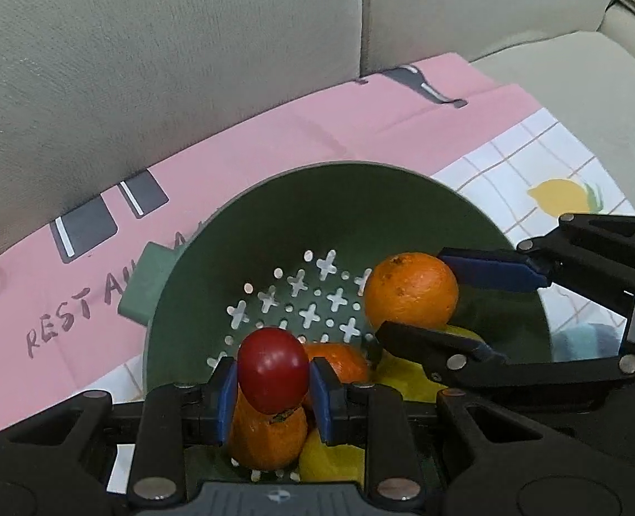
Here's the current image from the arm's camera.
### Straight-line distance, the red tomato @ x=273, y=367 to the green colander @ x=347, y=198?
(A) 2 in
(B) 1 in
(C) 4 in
C

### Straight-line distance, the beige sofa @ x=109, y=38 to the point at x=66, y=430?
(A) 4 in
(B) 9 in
B

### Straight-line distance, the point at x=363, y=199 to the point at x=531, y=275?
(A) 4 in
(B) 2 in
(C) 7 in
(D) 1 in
A

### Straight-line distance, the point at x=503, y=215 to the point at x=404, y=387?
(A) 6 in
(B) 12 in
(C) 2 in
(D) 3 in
A

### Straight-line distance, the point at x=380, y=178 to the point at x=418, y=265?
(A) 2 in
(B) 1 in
A

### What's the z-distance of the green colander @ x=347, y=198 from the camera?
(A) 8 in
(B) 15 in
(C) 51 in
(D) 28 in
A

